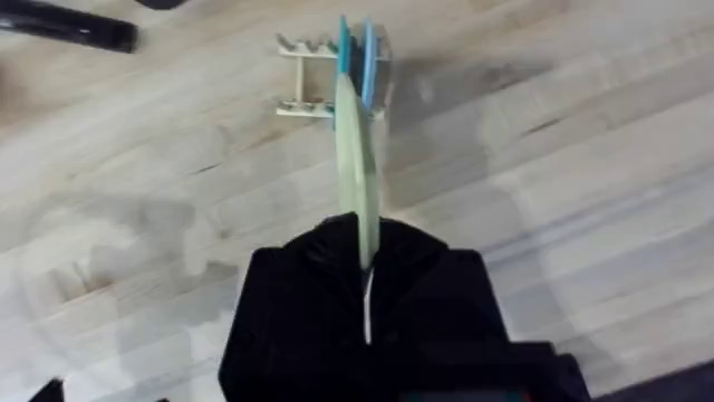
the rack at <307, 77> depth (from camera) (centimeters): 48.5
distance camera to the blue plate at <343, 56> (centimeters): 37.3
the point at <589, 77> vs the point at <137, 356> nearer: point at <589, 77>
sensor-to-point at <67, 261> distance (centimeters): 53.2
3D dist the point at <151, 93> to the blue plate at <343, 56> (centimeters): 27.3
distance camera to the point at <151, 93> (centimeters): 50.0
